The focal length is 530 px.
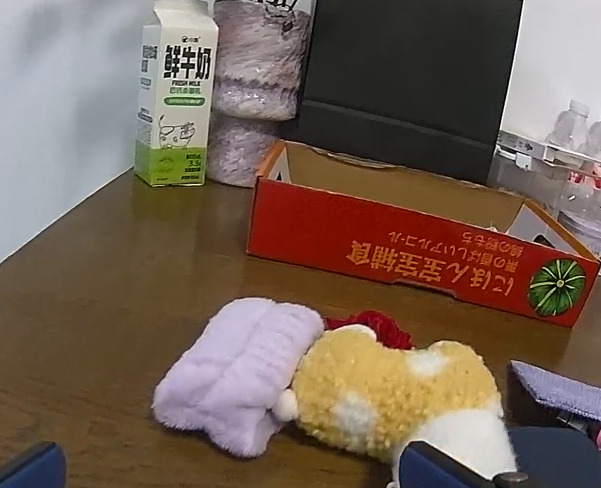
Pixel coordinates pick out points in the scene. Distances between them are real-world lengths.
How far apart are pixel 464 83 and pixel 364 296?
13.78 inches

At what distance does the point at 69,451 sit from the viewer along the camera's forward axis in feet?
0.683

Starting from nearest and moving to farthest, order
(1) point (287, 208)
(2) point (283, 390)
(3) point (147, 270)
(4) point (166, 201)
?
(2) point (283, 390) → (3) point (147, 270) → (1) point (287, 208) → (4) point (166, 201)

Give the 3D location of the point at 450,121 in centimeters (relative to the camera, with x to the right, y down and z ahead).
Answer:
(19.2, -15.9, 63.8)

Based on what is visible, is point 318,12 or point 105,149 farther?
point 105,149

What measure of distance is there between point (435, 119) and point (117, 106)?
463mm

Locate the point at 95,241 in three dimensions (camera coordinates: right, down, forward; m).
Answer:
(-0.179, -0.005, 0.439)

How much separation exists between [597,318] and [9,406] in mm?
554

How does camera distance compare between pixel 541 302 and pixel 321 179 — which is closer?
pixel 541 302

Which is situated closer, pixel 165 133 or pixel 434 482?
pixel 434 482

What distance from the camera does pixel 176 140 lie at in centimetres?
61.0

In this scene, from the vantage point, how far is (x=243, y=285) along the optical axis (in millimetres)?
406

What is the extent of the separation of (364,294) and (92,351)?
22.9 centimetres

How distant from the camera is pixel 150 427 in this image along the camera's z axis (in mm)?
236

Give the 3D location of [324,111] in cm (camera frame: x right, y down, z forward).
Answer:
(3.2, -16.6, 64.2)

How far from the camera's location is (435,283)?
45.3 centimetres

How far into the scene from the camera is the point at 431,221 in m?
0.433

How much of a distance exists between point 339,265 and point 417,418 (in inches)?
9.79

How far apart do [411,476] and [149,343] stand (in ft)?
0.716

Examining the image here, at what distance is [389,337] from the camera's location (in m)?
0.303

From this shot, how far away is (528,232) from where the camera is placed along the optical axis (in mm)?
607

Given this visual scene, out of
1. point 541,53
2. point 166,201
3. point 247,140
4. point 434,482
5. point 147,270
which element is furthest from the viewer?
point 541,53

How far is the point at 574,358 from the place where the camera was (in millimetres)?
404
